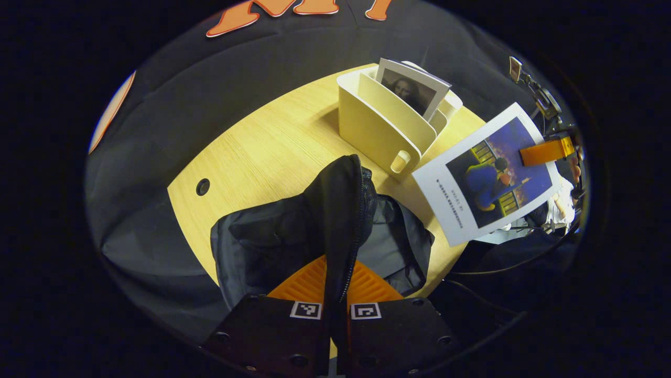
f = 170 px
camera distance: the spot at pixel (406, 189) less than the spot at pixel (276, 99)? Return JSON. -> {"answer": true}
camera distance: the spot at pixel (260, 164) less than the cream plastic bookshelf at (386, 131)? Return JSON. -> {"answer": false}
camera distance: the spot at pixel (224, 265) less than the spot at pixel (406, 125)? Return JSON. -> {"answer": true}
camera distance: the black schoolbag at (293, 236) less than the spot at pixel (366, 304)? Return JSON. -> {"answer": false}
camera distance: the portrait cover at (414, 89) less than the spot at pixel (215, 134)? Return JSON. -> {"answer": true}
